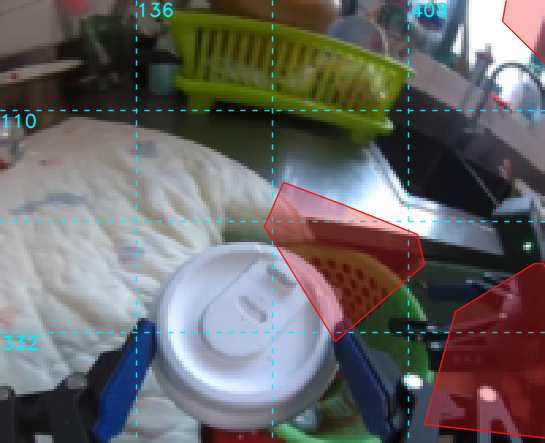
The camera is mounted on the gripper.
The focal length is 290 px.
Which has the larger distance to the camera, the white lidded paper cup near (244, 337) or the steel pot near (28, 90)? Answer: steel pot
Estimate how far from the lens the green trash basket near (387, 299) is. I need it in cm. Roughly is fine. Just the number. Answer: 38
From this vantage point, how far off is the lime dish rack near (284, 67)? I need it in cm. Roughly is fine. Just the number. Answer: 41
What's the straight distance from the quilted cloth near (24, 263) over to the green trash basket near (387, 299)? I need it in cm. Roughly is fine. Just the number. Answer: 44
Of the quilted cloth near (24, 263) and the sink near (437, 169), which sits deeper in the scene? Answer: sink
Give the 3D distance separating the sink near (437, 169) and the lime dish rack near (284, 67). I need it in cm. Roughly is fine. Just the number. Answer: 65
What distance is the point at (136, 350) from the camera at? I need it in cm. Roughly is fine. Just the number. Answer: 8
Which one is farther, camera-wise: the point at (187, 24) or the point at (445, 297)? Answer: point at (187, 24)
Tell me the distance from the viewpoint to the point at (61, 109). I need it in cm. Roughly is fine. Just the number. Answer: 34
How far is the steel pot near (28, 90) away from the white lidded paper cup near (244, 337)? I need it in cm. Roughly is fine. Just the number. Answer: 44
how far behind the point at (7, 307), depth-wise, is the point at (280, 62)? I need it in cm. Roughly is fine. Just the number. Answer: 25
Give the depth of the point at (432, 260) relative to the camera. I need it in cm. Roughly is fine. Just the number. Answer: 41
